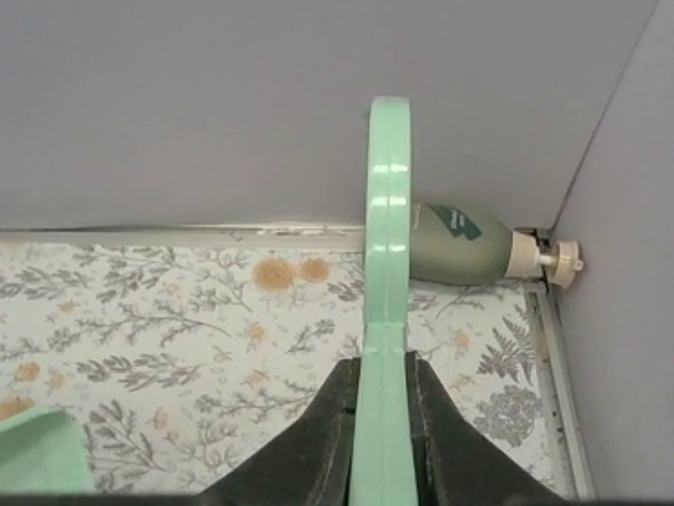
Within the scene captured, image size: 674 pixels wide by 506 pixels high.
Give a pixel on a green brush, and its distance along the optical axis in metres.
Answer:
(388, 260), 0.149 metres

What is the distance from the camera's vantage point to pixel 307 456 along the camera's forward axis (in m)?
0.093

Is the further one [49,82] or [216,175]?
[216,175]

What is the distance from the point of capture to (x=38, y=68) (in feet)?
1.953

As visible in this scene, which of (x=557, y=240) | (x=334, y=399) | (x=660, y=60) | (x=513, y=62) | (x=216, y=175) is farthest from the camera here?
(x=557, y=240)

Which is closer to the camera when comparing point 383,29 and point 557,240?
point 383,29

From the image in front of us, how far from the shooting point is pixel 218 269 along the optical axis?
0.712 m

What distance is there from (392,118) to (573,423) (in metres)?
0.554

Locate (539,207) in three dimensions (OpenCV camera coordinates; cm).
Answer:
(21.3, -4.8, 73.8)

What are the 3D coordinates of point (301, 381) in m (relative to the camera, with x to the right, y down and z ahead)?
(-0.031, 0.116, 0.644)

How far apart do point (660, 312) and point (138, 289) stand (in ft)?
1.533

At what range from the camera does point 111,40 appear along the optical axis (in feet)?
1.889

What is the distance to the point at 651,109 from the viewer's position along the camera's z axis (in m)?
0.547

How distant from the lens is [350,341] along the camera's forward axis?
2.201 ft

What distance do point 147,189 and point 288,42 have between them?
0.222 m

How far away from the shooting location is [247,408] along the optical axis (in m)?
0.626

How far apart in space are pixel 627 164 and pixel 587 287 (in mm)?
131

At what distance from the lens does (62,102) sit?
62.4 cm
